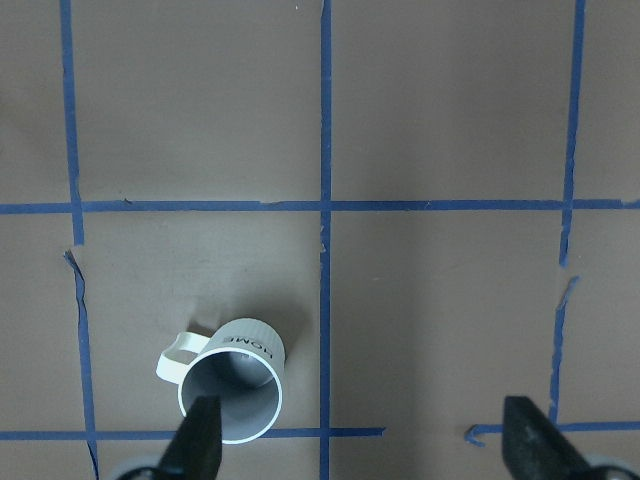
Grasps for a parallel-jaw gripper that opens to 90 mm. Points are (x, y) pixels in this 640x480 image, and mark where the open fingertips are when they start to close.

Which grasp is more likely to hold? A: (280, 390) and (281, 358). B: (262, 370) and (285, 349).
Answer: B

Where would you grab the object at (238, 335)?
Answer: [[170, 324], [191, 416]]

